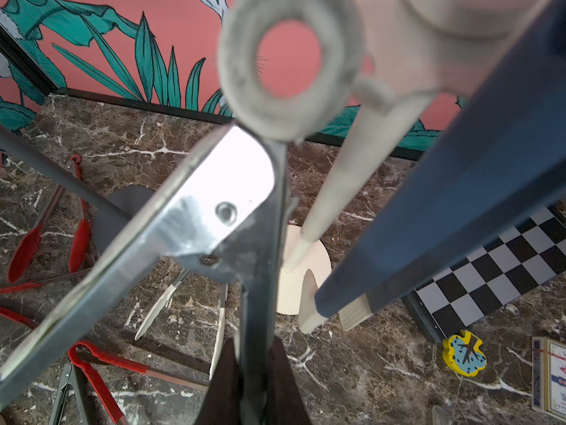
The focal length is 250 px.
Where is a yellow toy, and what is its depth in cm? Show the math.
Position in the image: (464, 359)
Edges: (446, 364), (479, 348)
Size in the image = √((479 - 446)² + (364 - 348)²) = 37 px
Real size ≈ 5.2 cm
Distance = focal length · real size / size in the image = 250 · 5.2 / 37 = 35.1 cm
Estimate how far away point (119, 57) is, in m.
0.52
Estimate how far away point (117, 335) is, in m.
0.42
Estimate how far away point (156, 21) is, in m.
0.44
